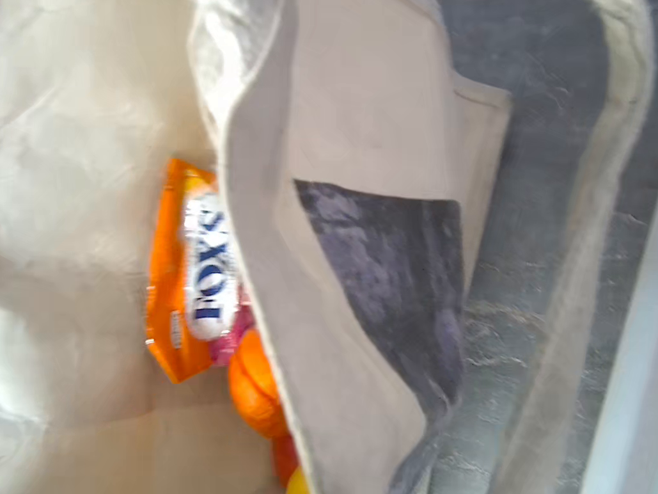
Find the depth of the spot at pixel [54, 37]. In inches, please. 7.9 in
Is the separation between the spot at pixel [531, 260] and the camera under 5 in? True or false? False
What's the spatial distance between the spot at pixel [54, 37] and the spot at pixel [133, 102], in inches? 2.0 in
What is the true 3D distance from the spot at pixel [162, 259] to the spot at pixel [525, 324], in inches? 9.9 in
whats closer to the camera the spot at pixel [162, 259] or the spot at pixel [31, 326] The spot at pixel [31, 326]
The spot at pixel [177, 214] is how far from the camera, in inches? 10.7 in
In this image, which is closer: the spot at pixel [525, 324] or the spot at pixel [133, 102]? The spot at pixel [133, 102]
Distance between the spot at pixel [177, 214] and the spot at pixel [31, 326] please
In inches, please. 3.7 in
